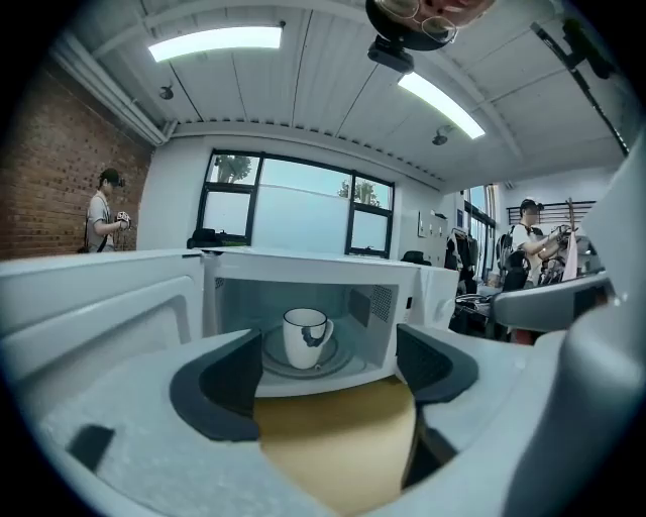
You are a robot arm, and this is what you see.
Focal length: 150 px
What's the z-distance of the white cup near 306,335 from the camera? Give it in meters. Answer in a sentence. Along the camera's viewing axis, the white cup near 306,335 is 0.230 m out.
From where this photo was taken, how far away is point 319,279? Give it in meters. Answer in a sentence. The camera is separated from point 319,279 by 0.202 m.
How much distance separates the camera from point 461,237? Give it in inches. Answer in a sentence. From the viewpoint of this photo, point 461,237 is 112.7 in away.
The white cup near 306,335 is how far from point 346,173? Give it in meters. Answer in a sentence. Going straight from point 346,173 to the white cup near 306,335 covers 3.032 m.
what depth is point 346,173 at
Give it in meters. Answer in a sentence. Point 346,173 sits 2.672 m from the camera.
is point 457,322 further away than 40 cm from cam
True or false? True
